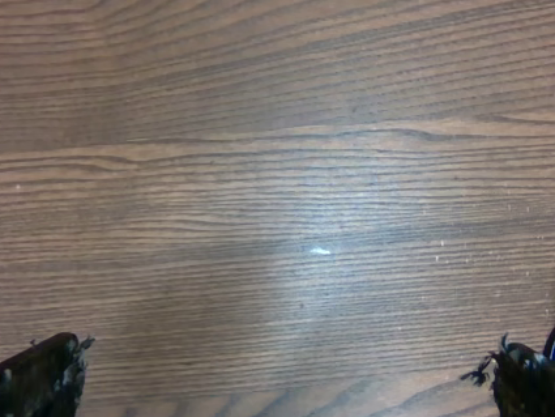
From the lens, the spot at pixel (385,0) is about 299 millimeters away.
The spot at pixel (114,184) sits 274 millimeters from the camera.
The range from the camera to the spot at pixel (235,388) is 255 millimeters.
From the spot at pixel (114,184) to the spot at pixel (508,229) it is 259 millimeters.
